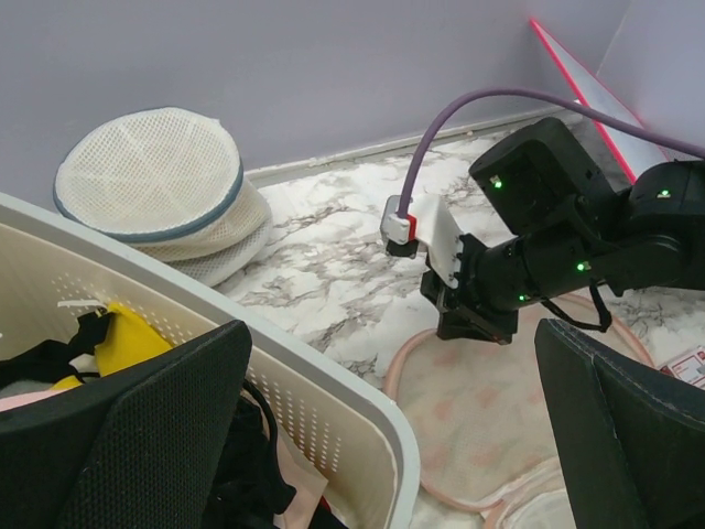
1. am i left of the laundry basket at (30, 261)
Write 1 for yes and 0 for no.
0
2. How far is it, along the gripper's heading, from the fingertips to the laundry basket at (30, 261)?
Around 14.2 cm
